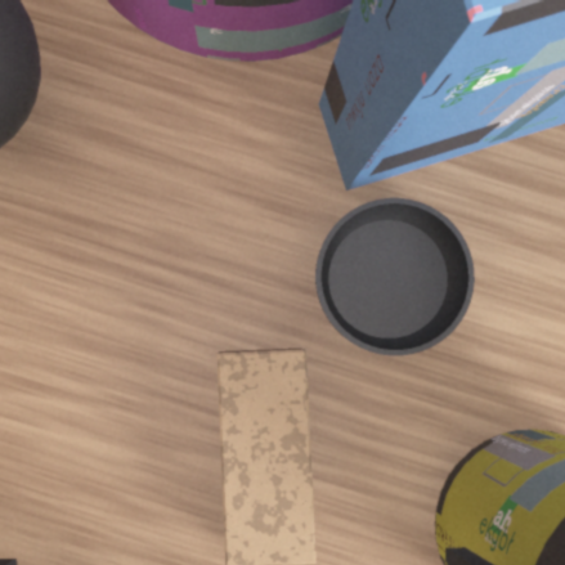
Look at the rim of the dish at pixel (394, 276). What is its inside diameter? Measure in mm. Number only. 49
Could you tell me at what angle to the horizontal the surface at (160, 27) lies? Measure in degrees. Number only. 89
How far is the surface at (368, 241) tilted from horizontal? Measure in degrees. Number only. 0
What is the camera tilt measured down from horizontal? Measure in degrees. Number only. 84
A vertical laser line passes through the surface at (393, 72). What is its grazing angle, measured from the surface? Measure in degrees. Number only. 0
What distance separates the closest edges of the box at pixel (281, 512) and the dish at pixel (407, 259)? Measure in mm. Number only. 12
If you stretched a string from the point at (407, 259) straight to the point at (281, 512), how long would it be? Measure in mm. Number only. 96
